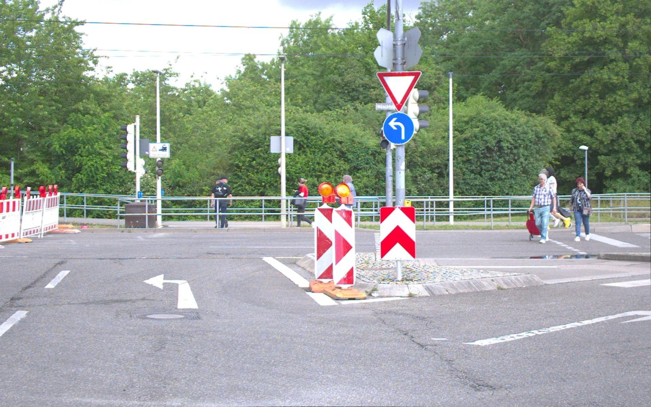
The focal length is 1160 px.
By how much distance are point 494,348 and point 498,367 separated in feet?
3.94

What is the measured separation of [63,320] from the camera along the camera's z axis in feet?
42.7

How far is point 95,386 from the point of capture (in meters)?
8.80

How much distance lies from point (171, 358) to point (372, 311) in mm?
4450

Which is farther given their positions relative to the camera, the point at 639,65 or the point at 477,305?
the point at 639,65

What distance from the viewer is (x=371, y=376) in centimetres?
948

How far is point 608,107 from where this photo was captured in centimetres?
7094

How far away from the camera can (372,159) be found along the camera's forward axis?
4954 centimetres

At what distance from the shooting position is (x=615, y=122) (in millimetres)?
76913

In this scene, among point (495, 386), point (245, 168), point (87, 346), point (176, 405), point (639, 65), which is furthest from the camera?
point (639, 65)

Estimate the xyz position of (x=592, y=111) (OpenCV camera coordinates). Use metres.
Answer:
(17.71, -5.72, 76.39)

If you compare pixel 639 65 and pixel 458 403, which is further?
pixel 639 65

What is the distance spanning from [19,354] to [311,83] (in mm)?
62505

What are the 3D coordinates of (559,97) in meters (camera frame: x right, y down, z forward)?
(16.00, -6.81, 78.56)

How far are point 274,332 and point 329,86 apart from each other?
213 feet

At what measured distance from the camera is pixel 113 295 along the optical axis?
1596 centimetres

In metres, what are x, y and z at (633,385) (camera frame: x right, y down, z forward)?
(2.45, 1.46, 9.18)

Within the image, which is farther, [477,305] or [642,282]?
[642,282]

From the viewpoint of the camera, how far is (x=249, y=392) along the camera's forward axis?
871 cm

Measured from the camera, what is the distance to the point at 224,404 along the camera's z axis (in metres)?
8.18

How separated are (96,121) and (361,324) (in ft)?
126

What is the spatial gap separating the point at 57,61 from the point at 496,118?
65.0 ft

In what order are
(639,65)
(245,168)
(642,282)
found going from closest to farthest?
(642,282) < (245,168) < (639,65)
